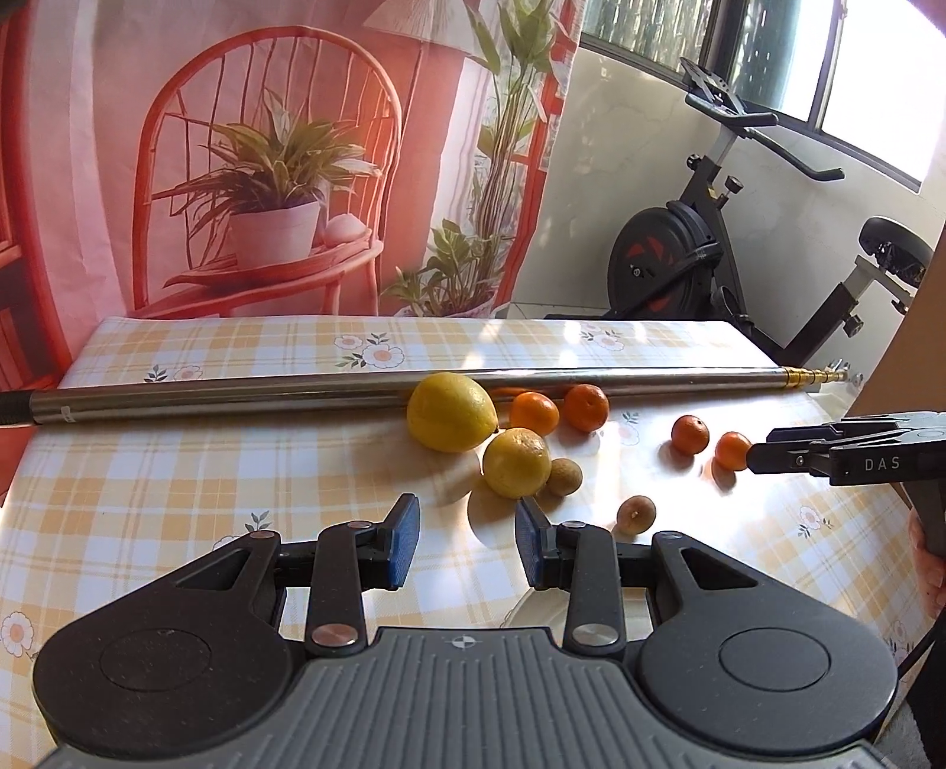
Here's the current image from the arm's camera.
Horizontal move in the image needed to bring the large yellow fruit located at (451, 414) to the exercise bike located at (671, 268): right.
Considering only the image's vertical axis, the way the large yellow fruit located at (451, 414) lies from the exercise bike located at (671, 268) is down.
the large yellow fruit located at (451, 414) is the destination; in depth from the camera, the exercise bike located at (671, 268) goes closer
The way the exercise bike located at (671, 268) must go, vertically in the frame, to land at the small brown fruit located at (566, 476) is down.
the depth move for the small brown fruit located at (566, 476) to reach the exercise bike located at (671, 268), relative to the camera, is farther
